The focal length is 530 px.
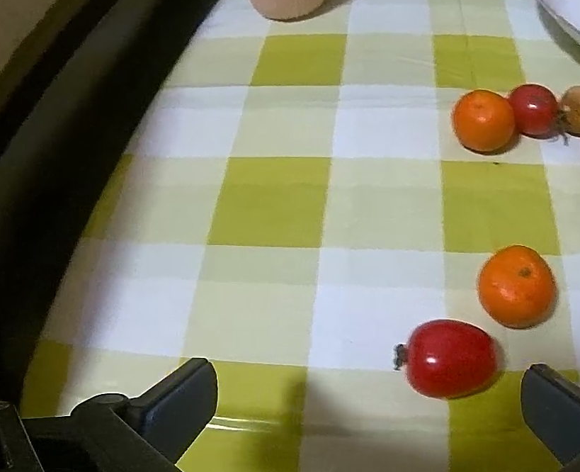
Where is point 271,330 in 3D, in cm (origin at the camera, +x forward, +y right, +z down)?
(21.8, -0.8, 3.9)

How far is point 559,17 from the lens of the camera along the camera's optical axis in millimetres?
264

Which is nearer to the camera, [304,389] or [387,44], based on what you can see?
[304,389]

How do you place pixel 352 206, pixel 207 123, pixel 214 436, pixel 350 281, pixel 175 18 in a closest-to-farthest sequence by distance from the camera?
pixel 214 436 < pixel 350 281 < pixel 352 206 < pixel 207 123 < pixel 175 18

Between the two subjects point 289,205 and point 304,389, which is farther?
point 289,205

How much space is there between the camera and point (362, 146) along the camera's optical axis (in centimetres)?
27.0

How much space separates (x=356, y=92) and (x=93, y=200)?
0.520 ft

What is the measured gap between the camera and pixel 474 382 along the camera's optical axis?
0.589 feet

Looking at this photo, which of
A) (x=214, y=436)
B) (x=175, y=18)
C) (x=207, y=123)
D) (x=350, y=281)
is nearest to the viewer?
(x=214, y=436)

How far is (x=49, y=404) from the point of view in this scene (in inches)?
8.35

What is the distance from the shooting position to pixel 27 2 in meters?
0.228

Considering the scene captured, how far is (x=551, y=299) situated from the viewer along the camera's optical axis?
7.53 inches

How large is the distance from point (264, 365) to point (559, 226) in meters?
0.148

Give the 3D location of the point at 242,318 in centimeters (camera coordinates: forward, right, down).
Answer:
(22.3, -2.1, 3.5)

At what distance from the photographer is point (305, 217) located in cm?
24.9

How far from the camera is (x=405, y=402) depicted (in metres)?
0.192

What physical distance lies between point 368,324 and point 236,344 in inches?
2.18

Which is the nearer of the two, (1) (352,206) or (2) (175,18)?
(1) (352,206)

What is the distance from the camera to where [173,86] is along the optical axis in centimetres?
32.1

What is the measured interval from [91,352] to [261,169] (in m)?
0.123

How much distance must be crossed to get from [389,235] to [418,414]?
0.083m

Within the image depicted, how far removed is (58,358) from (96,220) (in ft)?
0.249

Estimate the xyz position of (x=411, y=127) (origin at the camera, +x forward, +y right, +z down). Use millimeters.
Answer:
(273, 64, -58)
